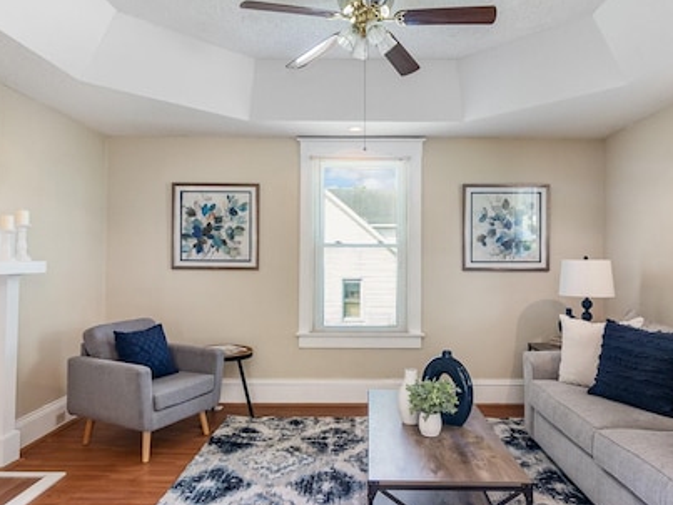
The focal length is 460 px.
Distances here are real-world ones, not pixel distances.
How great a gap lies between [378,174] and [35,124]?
107 inches

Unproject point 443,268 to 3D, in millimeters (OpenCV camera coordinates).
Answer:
(1005, 151, 4265)

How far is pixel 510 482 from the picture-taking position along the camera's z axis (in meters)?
1.71

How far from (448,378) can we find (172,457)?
76.8 inches

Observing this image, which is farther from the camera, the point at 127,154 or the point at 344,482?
the point at 127,154

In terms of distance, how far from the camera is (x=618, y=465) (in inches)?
79.6

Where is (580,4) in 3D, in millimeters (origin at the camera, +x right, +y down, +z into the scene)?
(1465, -1482, 2730)

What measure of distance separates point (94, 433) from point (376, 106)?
334cm

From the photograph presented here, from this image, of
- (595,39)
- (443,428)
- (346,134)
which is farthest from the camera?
(346,134)

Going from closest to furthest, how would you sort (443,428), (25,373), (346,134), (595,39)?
(443,428) → (595,39) → (25,373) → (346,134)

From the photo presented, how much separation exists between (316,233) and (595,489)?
2935 millimetres

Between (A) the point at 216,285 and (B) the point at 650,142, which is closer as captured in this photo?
(B) the point at 650,142

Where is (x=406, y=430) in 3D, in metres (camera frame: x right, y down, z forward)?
(0.36, 0.90, 2.30)

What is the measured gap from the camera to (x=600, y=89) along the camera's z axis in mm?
3007

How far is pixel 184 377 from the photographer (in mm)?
3490

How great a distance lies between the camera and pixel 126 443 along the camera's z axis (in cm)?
341

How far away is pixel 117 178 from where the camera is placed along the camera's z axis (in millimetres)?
4450

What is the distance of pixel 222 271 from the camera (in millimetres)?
4387

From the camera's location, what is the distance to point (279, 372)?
4303mm

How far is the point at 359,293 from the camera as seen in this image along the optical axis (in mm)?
4352

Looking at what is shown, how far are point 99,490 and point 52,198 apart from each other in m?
2.21

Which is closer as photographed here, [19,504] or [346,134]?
[19,504]

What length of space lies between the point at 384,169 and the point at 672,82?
89.8 inches
